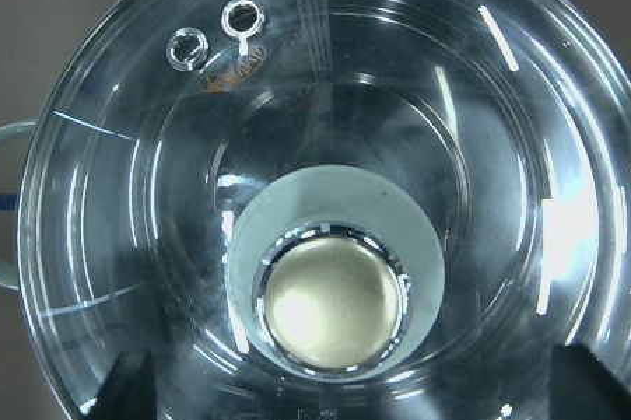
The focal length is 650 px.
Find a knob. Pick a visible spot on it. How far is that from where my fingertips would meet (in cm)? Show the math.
Where the fingertips would meet: at (347, 361), depth ≈ 16.0 cm
Knob: at (336, 307), depth ≈ 17.8 cm
Forward = object depth − fingertip depth = 17.8 − 16.0 = 1.8 cm
Right of the fingertips ≈ -0.2 cm
Down from the fingertips ≈ -0.8 cm
Distance = √(forward² + right² + down²) = √(1.8² + (-0.2)² + (-0.8)²) = 2.0 cm
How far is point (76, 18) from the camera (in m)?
0.380
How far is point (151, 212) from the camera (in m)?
0.282
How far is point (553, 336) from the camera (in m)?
0.258
